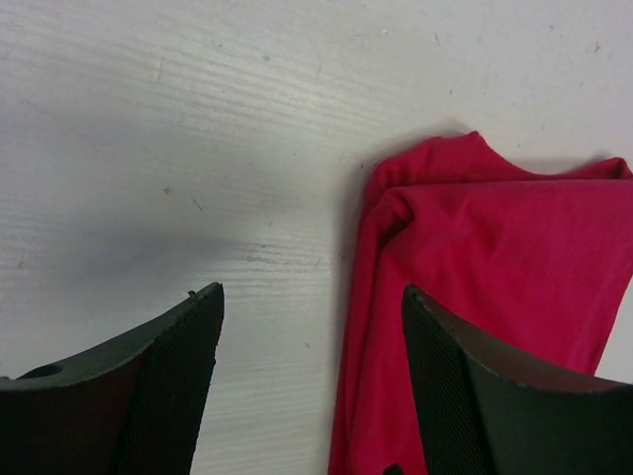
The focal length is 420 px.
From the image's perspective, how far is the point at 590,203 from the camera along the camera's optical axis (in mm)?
233

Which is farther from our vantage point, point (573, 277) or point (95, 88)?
point (573, 277)

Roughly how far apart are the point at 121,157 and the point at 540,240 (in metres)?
0.21

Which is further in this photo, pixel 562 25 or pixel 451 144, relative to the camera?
pixel 562 25

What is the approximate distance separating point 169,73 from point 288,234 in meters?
0.08

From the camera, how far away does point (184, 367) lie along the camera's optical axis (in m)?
0.11

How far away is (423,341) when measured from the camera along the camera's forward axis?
0.373 ft

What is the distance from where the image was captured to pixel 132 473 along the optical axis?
80 mm

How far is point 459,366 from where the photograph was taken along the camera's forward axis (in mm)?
83

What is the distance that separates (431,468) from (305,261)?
0.356 ft

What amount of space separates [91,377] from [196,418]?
55mm

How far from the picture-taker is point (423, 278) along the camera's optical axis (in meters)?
0.20

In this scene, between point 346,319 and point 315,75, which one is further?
point 346,319

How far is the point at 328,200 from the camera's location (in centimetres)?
19.3

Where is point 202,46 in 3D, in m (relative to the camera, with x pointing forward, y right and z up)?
(0.153, -0.042, 0.070)

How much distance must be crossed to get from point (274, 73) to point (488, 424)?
5.72 inches

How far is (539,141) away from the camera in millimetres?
241

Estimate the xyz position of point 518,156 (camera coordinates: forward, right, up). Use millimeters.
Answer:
(237, 117, 47)

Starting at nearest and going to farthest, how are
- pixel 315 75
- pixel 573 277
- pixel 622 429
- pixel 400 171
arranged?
pixel 622 429 < pixel 315 75 < pixel 400 171 < pixel 573 277

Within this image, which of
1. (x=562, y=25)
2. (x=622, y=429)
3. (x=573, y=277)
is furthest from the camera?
(x=573, y=277)

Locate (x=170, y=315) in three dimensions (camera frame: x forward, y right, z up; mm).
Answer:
(112, -39, -21)

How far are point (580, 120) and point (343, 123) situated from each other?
0.547ft

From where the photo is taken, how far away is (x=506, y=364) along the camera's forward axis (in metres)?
0.08
